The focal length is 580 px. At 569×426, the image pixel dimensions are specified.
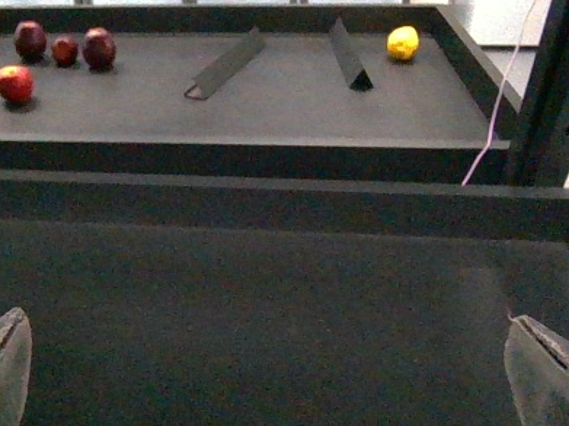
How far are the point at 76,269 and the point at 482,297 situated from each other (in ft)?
1.667

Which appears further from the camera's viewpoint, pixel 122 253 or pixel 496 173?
pixel 496 173

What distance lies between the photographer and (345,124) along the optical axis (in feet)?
3.599

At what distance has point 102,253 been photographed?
75.7 cm

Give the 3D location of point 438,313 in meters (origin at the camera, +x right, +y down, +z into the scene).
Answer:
(0.179, 0.117, 0.703)

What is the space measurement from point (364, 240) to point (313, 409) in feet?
0.969

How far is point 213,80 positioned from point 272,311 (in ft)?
2.269

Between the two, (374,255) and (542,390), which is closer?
(542,390)

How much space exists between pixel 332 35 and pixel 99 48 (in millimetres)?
590

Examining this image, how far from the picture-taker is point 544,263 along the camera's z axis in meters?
0.795

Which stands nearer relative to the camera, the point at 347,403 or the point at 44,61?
the point at 347,403

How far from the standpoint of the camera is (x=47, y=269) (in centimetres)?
72.2

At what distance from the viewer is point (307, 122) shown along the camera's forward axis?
109.9 centimetres

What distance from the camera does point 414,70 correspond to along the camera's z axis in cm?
134.8

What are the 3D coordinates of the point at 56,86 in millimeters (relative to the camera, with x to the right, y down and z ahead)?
(-497, -276, 1211)

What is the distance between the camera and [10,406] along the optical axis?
8.7 centimetres

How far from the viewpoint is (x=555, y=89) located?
777mm

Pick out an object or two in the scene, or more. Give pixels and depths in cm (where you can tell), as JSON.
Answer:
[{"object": "back shelf", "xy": [192, 127]}, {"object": "yellow fruit", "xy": [402, 42], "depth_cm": 136.9}]
